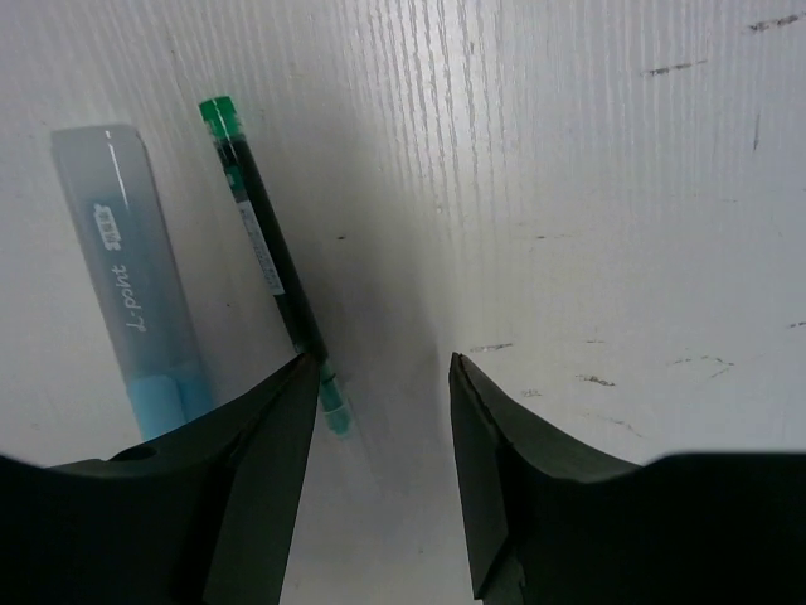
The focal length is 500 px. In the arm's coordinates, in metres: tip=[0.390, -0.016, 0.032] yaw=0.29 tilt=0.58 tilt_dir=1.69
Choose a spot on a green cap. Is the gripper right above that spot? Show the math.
Green cap: pixel (219, 114)
Going straight down, the gripper lands at: (377, 336)
Gap right in the picture ≈ -0.045 m
Gap up in the picture ≈ 0.072 m
Picture right, in the arm's axes = (cos(yaw), sin(yaw)) = (cos(0.29), sin(0.29)) = (0.958, 0.286)
Picture up, in the arm's axes = (-sin(yaw), cos(yaw)) = (-0.286, 0.958)
Move = gap right × picture right + gap up × picture up = -0.045 × (0.958, 0.286) + 0.072 × (-0.286, 0.958) = (-0.064, 0.056) m
Goal = tip + move = (0.390, -0.016) + (-0.064, 0.056) = (0.326, 0.040) m
Length of the move = √((-0.064)² + 0.056²) = 0.085 m
Lined up (within 0.02 m)? 0.085 ≥ 0.02, so no
